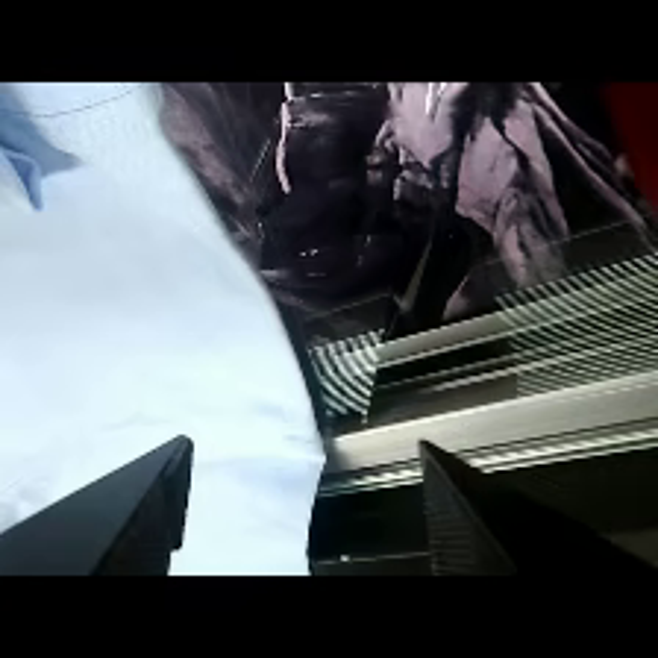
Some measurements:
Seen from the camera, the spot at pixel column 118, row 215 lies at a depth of 10.0 inches.
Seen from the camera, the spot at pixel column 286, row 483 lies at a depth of 13.4 inches.
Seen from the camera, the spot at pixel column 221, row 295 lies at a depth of 10.7 inches.
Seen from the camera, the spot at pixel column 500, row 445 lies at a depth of 11.9 inches.
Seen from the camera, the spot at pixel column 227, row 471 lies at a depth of 13.5 inches.
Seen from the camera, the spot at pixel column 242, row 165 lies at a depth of 9.0 inches.
